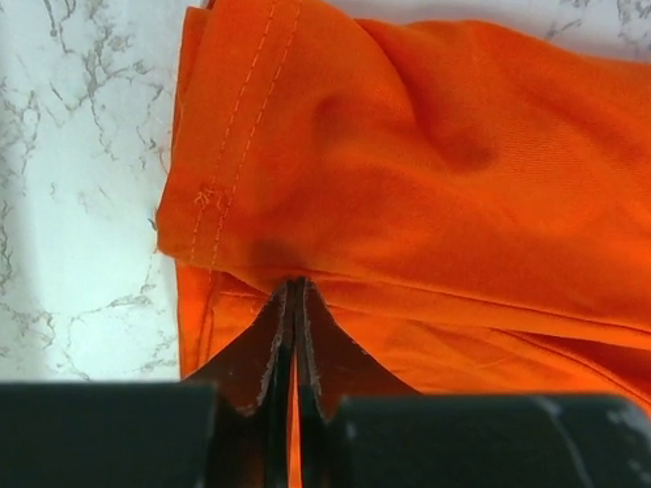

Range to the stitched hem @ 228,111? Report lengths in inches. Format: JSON {"result_in": 5.4}
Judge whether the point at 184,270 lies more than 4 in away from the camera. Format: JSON {"result": true}
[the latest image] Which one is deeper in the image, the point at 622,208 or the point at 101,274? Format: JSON {"result": "point at 101,274"}
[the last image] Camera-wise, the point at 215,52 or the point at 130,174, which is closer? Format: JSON {"result": "point at 215,52"}
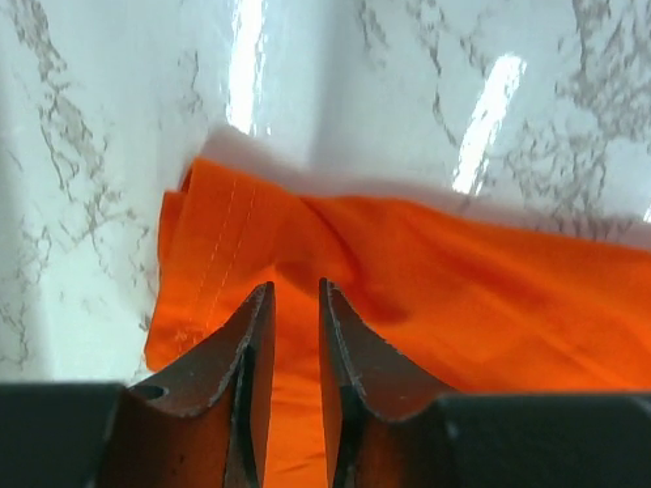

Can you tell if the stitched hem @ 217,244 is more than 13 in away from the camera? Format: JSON {"result": false}
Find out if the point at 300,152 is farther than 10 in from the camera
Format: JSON {"result": false}
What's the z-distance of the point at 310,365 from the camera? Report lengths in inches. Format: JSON {"result_in": 7.6}
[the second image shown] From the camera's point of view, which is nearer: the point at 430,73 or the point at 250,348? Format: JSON {"result": "point at 250,348"}
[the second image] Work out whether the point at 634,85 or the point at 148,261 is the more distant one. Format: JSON {"result": "point at 148,261"}
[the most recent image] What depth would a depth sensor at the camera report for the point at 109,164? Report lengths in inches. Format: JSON {"result_in": 6.4}
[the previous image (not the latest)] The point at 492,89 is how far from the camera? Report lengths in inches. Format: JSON {"result_in": 5.3}
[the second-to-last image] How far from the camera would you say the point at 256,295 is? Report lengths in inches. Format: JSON {"result_in": 6.8}
